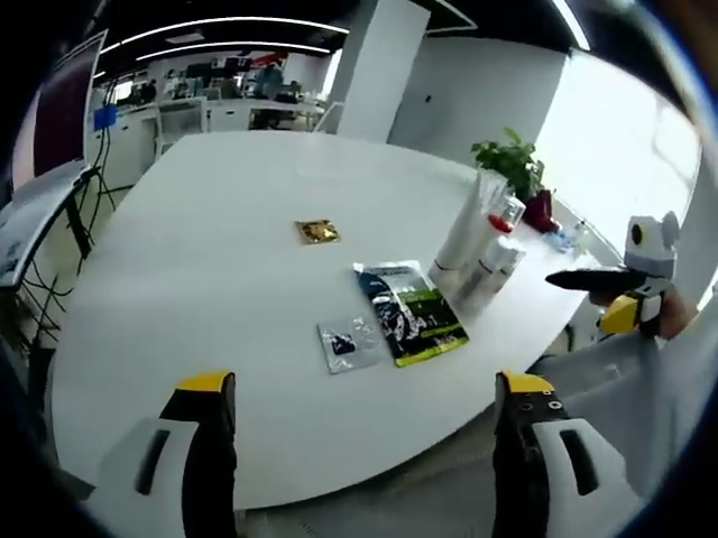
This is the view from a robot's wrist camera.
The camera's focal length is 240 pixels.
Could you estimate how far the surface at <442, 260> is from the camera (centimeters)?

33.3cm

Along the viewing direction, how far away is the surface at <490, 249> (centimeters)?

27.0cm

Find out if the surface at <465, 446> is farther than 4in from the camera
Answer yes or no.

Yes

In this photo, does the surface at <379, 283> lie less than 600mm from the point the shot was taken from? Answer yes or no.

Yes

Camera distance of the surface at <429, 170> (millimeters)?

960mm

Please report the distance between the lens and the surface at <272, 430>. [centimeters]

15.5cm

